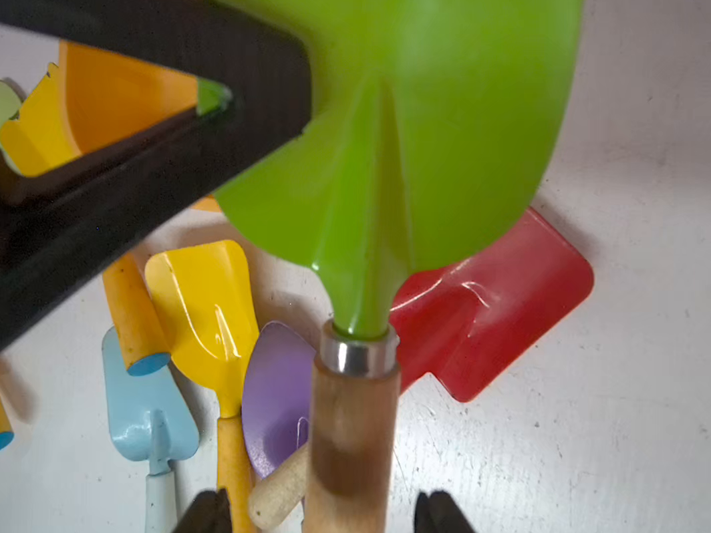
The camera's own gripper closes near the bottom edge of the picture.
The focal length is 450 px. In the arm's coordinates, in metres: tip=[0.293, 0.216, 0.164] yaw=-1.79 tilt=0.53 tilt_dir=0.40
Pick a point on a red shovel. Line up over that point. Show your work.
Red shovel: at (475, 309)
Where the gripper would land: (347, 497)
Error right in the picture ≈ 0.023 m
Error up in the picture ≈ 0.024 m
Picture right, in the arm's axes = (cos(yaw), sin(yaw)) = (cos(-1.79), sin(-1.79)) = (-0.217, -0.976)
Picture up, in the arm's axes = (-sin(yaw), cos(yaw)) = (0.976, -0.217)
Move = error right · picture right + error up · picture up = 0.023 · (-0.217, -0.976) + 0.024 · (0.976, -0.217) = (0.018, -0.028) m
New position = tip + move = (0.293, 0.216) + (0.018, -0.028) = (0.311, 0.188) m
Length of the move = √(0.018² + (-0.028)²) = 0.033 m
Lined up before moving (within 0.02 m)? 0.033 ≥ 0.02, so no
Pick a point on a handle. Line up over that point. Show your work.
Handle: at (234, 465)
Where the gripper would land: (347, 497)
Error right in the picture ≈ -0.113 m
Error up in the picture ≈ -0.071 m (measured in the arm's xy plane; from this camera angle, the point appears above the landing spot)
Picture right, in the arm's axes = (cos(yaw), sin(yaw)) = (cos(-1.79), sin(-1.79)) = (-0.217, -0.976)
Picture up, in the arm's axes = (-sin(yaw), cos(yaw)) = (0.976, -0.217)
Move = error right · picture right + error up · picture up = -0.113 · (-0.217, -0.976) + (-0.071) · (0.976, -0.217) = (-0.045, 0.126) m
New position = tip + move = (0.293, 0.216) + (-0.045, 0.126) = (0.248, 0.342) m
Length of the move = √((-0.045)² + 0.126²) = 0.134 m
Lined up before moving (within 0.02 m)? 0.134 ≥ 0.02, so no
